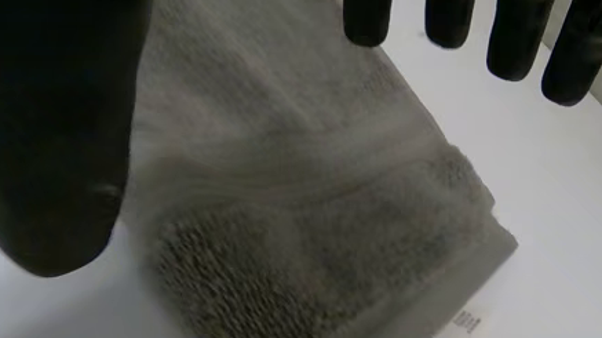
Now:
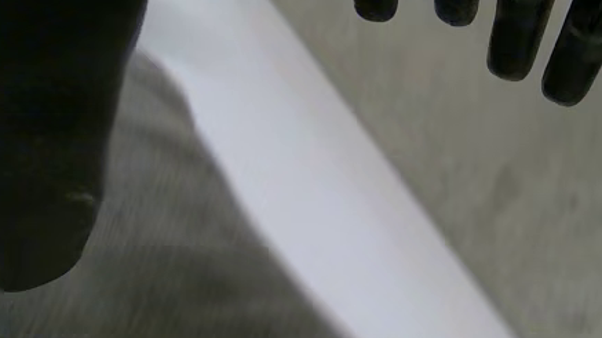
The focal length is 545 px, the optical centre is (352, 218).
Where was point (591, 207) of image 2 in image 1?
out of view
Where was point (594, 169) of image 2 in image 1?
out of view
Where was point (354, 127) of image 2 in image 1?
out of view
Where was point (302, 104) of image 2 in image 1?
out of view
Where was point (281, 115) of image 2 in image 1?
out of view
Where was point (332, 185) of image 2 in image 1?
out of view
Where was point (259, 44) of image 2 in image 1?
out of view
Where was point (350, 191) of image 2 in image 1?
out of view
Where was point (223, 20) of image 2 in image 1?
out of view
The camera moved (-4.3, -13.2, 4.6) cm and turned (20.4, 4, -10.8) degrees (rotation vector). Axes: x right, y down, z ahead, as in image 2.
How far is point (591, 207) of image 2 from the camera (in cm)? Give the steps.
In image 1: out of view, so can't triangulate
Estimated depth ≈ 62.3 cm
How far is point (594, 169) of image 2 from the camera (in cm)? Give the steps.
In image 1: out of view, so can't triangulate
Estimated depth ≈ 62.4 cm
